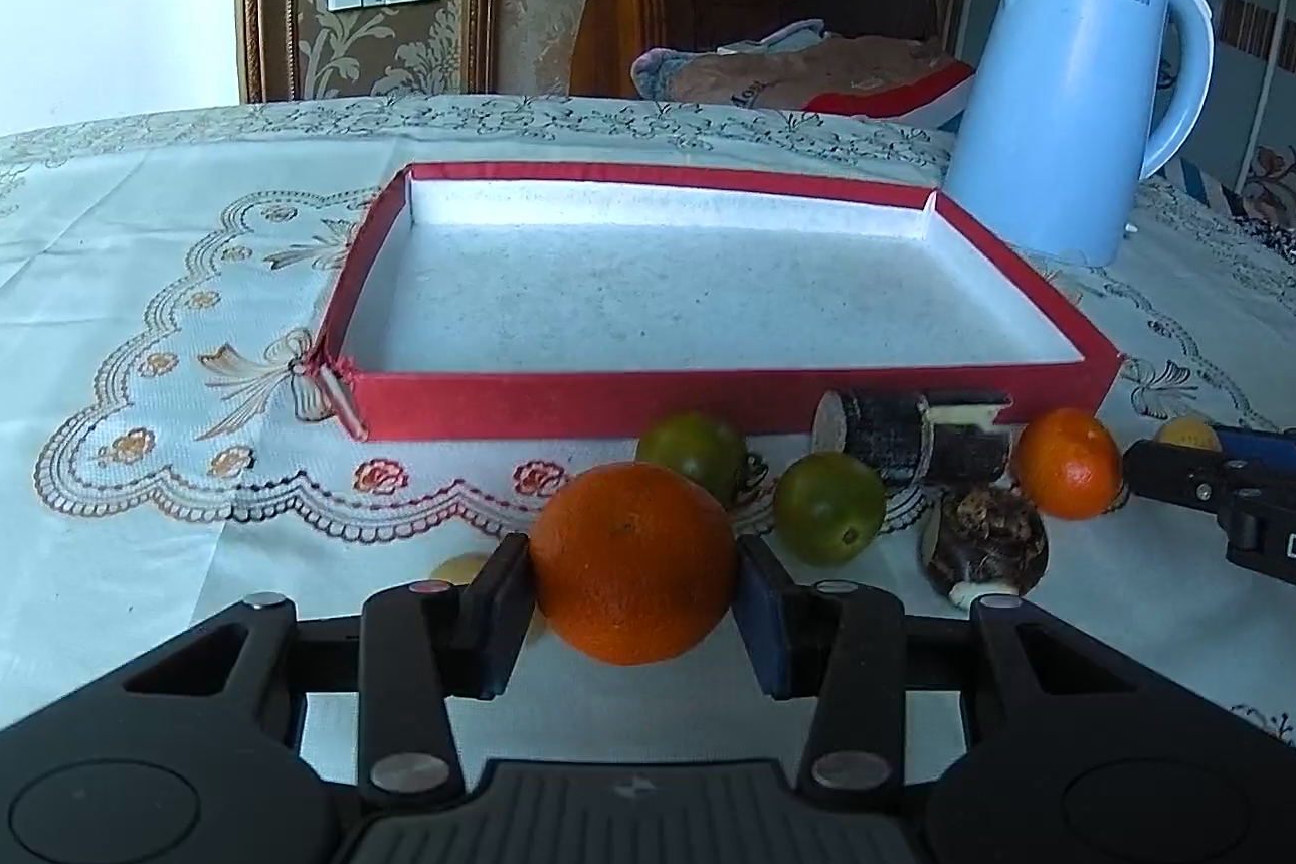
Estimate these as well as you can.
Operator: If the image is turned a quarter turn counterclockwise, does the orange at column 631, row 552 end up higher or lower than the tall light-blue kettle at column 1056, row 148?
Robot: lower
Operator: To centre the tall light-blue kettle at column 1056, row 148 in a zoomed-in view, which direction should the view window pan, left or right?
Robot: right
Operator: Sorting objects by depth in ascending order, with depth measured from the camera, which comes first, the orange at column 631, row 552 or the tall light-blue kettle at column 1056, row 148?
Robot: the orange
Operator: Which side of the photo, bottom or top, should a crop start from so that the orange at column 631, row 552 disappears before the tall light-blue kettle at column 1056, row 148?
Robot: bottom
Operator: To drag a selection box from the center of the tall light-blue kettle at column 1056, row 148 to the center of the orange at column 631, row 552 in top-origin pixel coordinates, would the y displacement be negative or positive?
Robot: positive
